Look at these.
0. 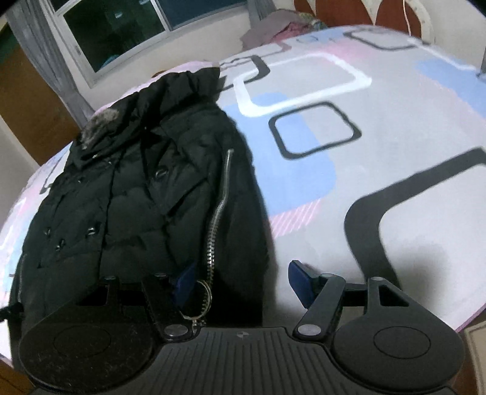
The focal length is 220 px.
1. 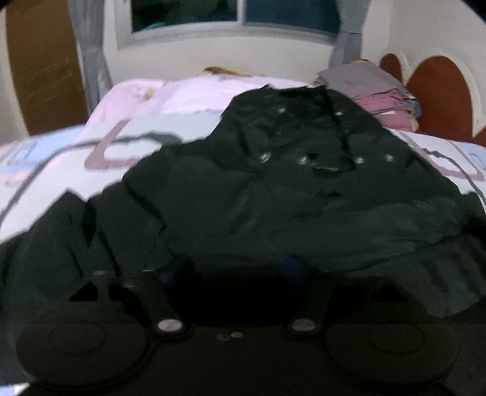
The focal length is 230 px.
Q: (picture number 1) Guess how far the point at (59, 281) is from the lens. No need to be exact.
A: Approx. 12cm.
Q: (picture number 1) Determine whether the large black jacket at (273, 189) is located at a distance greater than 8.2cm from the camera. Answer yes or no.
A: Yes.
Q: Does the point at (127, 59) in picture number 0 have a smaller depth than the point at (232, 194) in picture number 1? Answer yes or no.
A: No.
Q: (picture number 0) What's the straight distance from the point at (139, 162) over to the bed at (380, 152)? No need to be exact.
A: Approx. 32cm.
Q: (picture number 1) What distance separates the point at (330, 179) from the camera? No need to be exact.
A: Approx. 22cm.
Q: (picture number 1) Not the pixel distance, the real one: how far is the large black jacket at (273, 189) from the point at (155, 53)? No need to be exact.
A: Approx. 162cm.
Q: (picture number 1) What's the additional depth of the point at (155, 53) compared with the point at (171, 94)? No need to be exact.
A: Approx. 67cm.
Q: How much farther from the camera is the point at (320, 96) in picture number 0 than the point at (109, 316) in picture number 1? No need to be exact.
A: 28cm.
